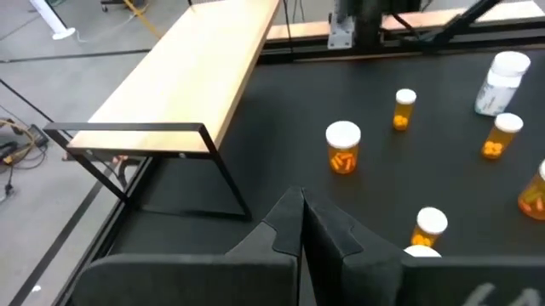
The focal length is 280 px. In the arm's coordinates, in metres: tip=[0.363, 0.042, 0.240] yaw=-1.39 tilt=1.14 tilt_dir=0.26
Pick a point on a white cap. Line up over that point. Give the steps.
White cap: pixel (343, 133)
Spot straight below the gripper: below the picture
Error right in the picture ≈ 0.055 m
Error up in the picture ≈ 0.220 m
Picture right, in the arm's axes = (cos(yaw), sin(yaw)) = (cos(-1.39), sin(-1.39)) = (0.180, -0.984)
Picture up, in the arm's axes = (-sin(yaw), cos(yaw)) = (0.984, 0.180)
Move = error right × picture right + error up × picture up = 0.055 × (0.180, -0.984) + 0.220 × (0.984, 0.180) = (0.226, -0.015) m
New position = tip + move = (0.363, 0.042) + (0.226, -0.015) = (0.589, 0.027) m
Length of the move = √(0.226² + (-0.015)²) = 0.226 m
Lined up to begin with (within 0.02 m)? 0.226 ≥ 0.02, so no
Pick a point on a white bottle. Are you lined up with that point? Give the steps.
White bottle: pixel (509, 66)
Spot straight below the gripper: below the picture
Error right in the picture ≈ 0.294 m
Error up in the picture ≈ 0.289 m
Picture right, in the arm's axes = (cos(yaw), sin(yaw)) = (cos(-1.39), sin(-1.39)) = (0.180, -0.984)
Picture up, in the arm's axes = (-sin(yaw), cos(yaw)) = (0.984, 0.180)
Move = error right × picture right + error up × picture up = 0.294 × (0.180, -0.984) + 0.289 × (0.984, 0.180) = (0.337, -0.237) m
New position = tip + move = (0.363, 0.042) + (0.337, -0.237) = (0.700, -0.195) m
Length of the move = √(0.337² + (-0.237)²) = 0.412 m
Lined up (within 0.02 m)? 0.412 ≥ 0.02, so no
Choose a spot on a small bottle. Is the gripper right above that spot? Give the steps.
Small bottle: pixel (405, 96)
Spot straight below the gripper: below the picture
Error right in the picture ≈ 0.156 m
Error up in the picture ≈ 0.282 m
Picture right, in the arm's axes = (cos(yaw), sin(yaw)) = (cos(-1.39), sin(-1.39)) = (0.180, -0.984)
Picture up, in the arm's axes = (-sin(yaw), cos(yaw)) = (0.984, 0.180)
Move = error right × picture right + error up × picture up = 0.156 × (0.180, -0.984) + 0.282 × (0.984, 0.180) = (0.306, -0.103) m
New position = tip + move = (0.363, 0.042) + (0.306, -0.103) = (0.669, -0.061) m
Length of the move = √(0.306² + (-0.103)²) = 0.323 m
Lined up (within 0.02 m)? 0.323 ≥ 0.02, so no
